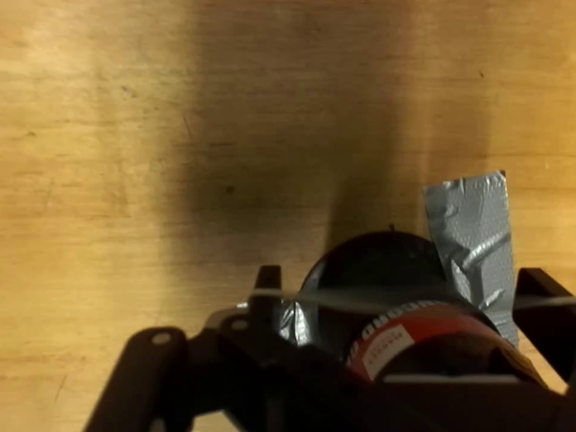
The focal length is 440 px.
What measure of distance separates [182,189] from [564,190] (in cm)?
21.6

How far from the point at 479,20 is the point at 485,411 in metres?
0.205

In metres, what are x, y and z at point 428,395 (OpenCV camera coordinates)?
(0.029, 0.037, 0.089)

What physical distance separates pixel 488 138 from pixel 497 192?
32 mm

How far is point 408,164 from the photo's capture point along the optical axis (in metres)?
0.239

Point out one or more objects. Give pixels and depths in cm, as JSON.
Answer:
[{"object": "pale rubber elastic", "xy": [544, 301], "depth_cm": 13.5}]

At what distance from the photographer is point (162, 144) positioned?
0.231 m

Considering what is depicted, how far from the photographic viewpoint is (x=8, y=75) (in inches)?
8.66

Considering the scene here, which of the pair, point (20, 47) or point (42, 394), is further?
point (42, 394)

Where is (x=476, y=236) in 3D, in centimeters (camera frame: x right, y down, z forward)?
(11.0, 1.2, 25.0)

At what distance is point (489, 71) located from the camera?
22.8 centimetres

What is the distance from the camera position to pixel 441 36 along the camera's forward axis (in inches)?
8.79

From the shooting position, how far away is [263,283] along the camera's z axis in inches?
5.50

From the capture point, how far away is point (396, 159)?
9.36 inches

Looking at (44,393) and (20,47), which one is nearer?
(20,47)

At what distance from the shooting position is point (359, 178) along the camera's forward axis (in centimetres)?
23.9

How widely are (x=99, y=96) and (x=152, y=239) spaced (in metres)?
0.076
